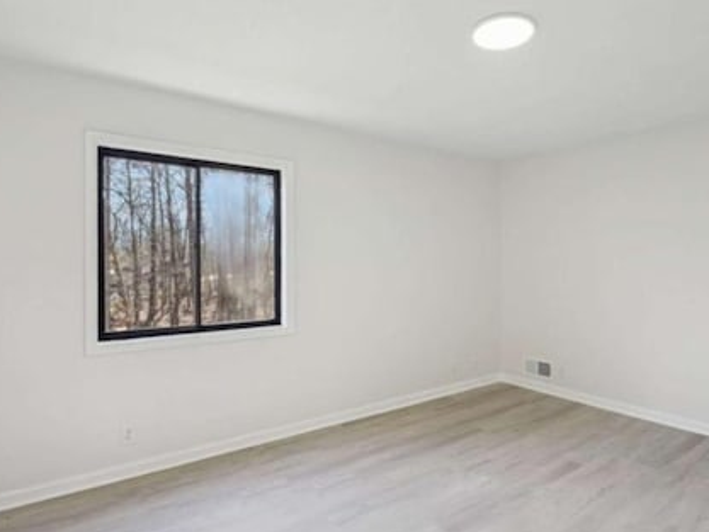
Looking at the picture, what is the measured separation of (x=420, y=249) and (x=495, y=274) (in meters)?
1.17

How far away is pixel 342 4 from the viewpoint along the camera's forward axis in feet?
6.88

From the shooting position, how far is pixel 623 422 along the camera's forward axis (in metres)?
3.72

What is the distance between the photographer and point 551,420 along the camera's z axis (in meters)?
3.83

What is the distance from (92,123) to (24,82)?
0.36m

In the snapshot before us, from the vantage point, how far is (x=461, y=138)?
4.23 meters

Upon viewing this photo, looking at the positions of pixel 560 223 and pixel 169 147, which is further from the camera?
pixel 560 223

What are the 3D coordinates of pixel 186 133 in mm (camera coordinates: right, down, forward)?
(-1146, -920, 3397)

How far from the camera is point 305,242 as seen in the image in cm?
389

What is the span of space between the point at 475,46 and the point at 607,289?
2853 mm

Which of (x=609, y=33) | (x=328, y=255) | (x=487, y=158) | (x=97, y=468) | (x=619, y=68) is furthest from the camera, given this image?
(x=487, y=158)

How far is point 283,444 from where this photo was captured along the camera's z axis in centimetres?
358

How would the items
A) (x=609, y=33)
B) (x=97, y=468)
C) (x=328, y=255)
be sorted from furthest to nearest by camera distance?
(x=328, y=255) > (x=97, y=468) > (x=609, y=33)

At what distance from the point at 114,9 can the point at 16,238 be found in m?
1.44

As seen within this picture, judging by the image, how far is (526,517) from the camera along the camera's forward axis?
2.40 m

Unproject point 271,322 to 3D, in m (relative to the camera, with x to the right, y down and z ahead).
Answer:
(-0.65, 0.46, 3.81)

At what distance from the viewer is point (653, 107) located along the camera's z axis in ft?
10.5

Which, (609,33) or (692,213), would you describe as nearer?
(609,33)

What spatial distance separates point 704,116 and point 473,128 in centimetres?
183

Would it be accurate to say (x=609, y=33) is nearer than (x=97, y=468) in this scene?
Yes

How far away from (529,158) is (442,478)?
3504 mm

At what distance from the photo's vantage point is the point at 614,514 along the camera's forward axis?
7.74 feet

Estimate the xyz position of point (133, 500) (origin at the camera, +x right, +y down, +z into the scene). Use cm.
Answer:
(-128, 138, 284)
